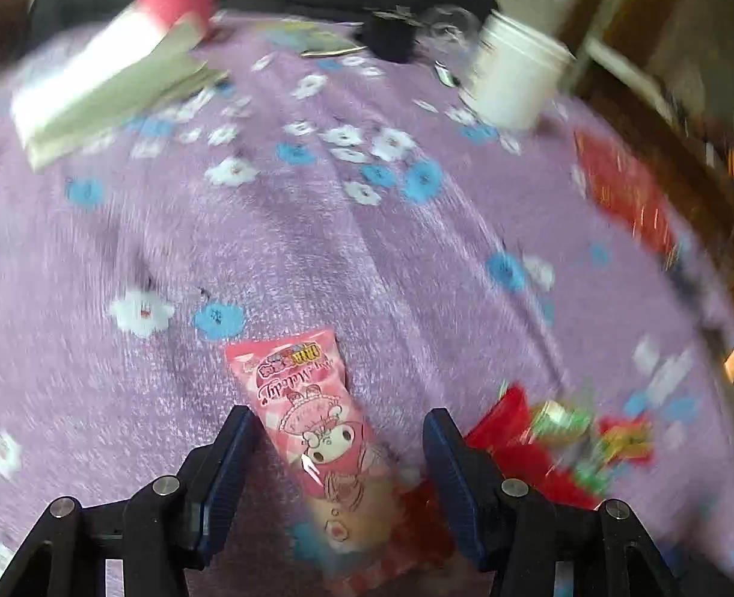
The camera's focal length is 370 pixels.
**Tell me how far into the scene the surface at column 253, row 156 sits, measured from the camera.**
19.3 cm

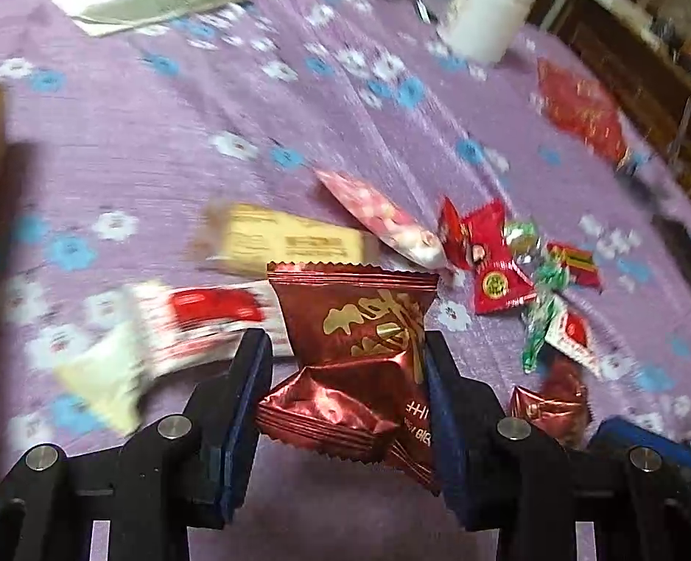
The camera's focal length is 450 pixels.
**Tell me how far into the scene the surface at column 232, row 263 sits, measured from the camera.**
20.0 cm

